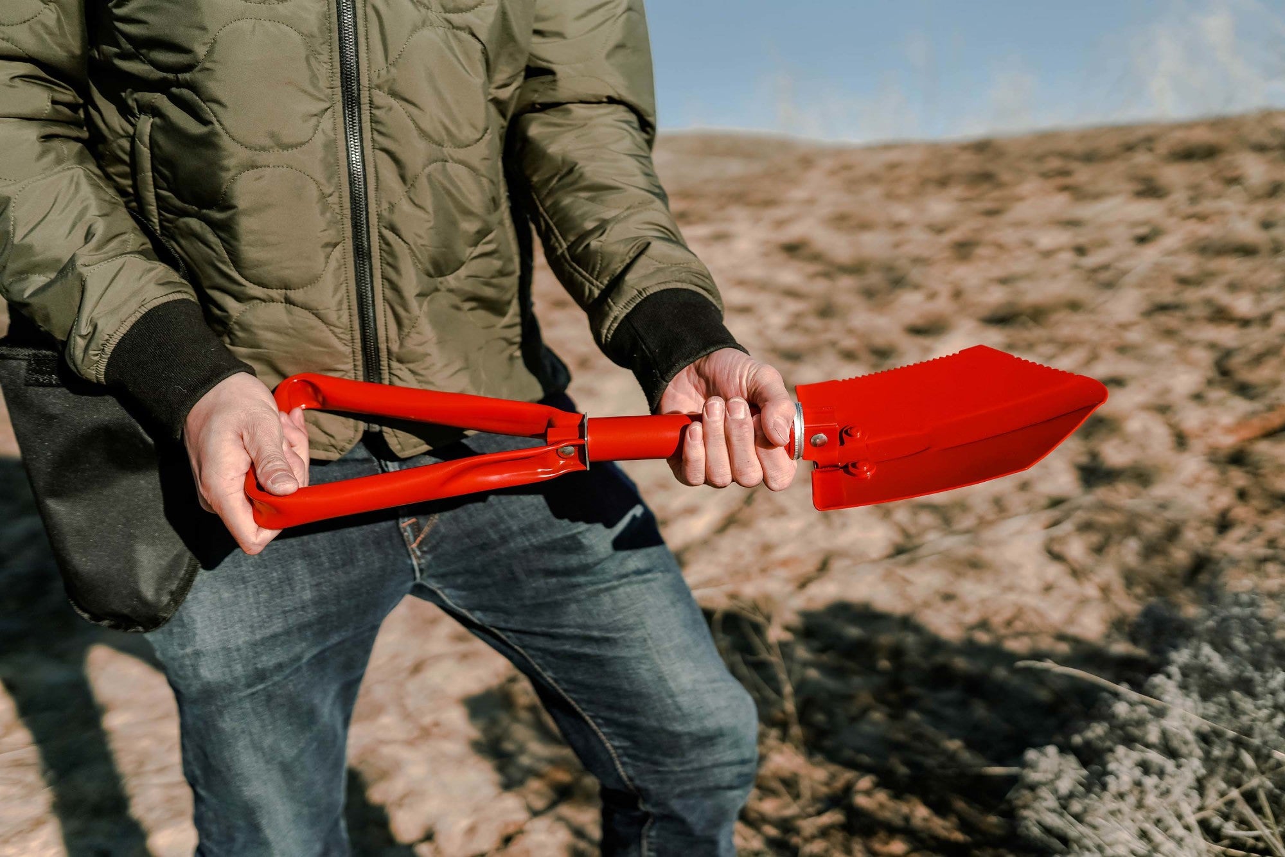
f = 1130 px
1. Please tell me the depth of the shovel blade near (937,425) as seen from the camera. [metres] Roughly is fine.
~0.73 metres
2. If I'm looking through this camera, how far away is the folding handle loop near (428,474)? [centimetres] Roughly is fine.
~69 centimetres
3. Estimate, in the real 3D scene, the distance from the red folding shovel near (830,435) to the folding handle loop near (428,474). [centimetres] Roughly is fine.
~25 centimetres
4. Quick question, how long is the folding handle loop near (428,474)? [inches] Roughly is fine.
~8 inches
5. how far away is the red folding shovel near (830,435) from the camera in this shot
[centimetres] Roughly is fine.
~72 centimetres
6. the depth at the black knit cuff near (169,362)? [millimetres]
~682 millimetres
